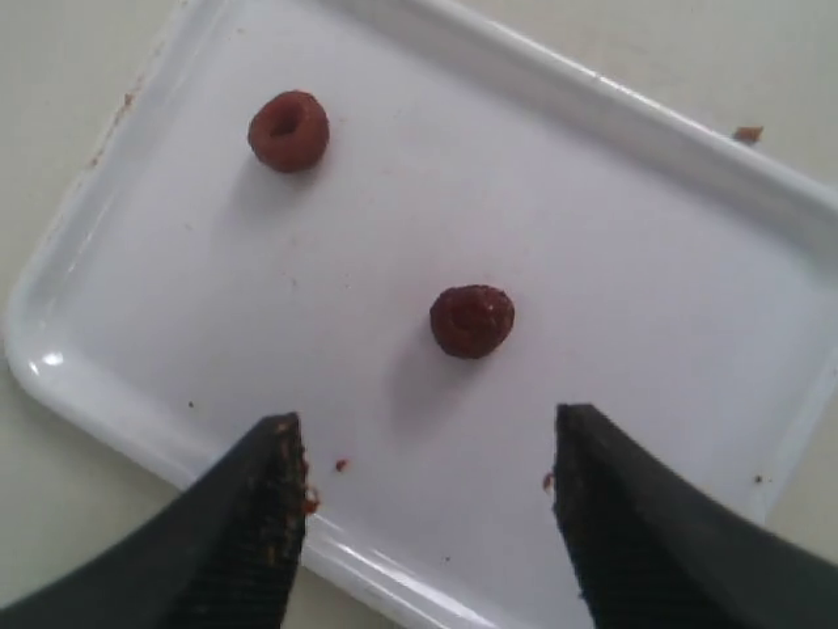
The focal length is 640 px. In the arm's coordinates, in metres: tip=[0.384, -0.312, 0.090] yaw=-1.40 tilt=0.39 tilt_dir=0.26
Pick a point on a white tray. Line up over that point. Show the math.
White tray: at (204, 291)
Where the gripper would land: (432, 384)
Offset right in the picture ~ -0.085 m
Offset up in the picture ~ 0.033 m
Picture right, in the arm's axes = (cos(yaw), sin(yaw)) = (cos(-1.40), sin(-1.40)) = (0.170, -0.985)
Picture up, in the arm's axes = (-sin(yaw), cos(yaw)) = (0.985, 0.170)
Move = offset right * picture right + offset up * picture up = -0.085 * (0.170, -0.985) + 0.033 * (0.985, 0.170) = (0.018, 0.089) m
Target = tip + move = (0.384, -0.312) + (0.018, 0.089) = (0.402, -0.223) m
Length of the move = sqrt(0.018**2 + 0.089**2) = 0.091 m
Lined up to begin with (within 0.02 m)? 0.091 >= 0.02, so no
